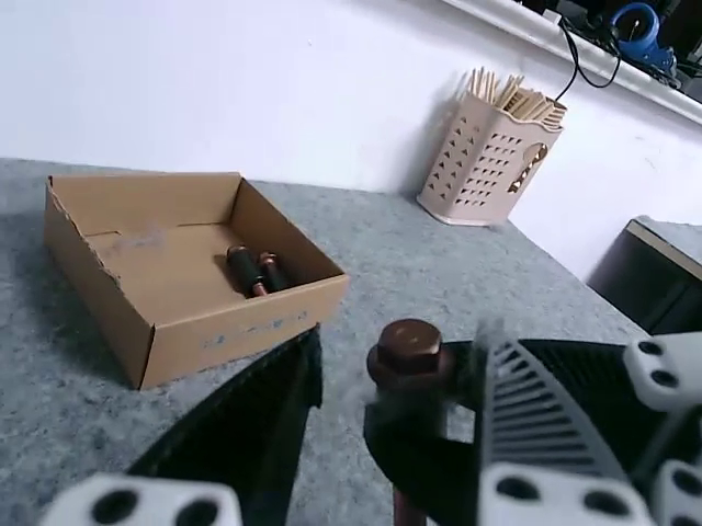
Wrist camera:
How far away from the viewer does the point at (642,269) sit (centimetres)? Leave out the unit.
119.6

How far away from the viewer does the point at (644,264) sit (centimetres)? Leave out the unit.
119.1

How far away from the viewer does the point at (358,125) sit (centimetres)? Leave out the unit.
61.4

